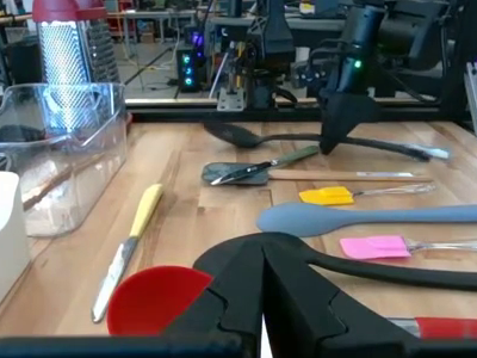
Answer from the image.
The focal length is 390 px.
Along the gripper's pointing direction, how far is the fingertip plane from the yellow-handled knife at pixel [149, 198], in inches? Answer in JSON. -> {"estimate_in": 8.7}
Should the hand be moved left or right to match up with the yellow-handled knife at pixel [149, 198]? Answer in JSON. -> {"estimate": "left"}
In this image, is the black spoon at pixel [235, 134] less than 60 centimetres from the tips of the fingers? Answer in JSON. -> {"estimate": true}
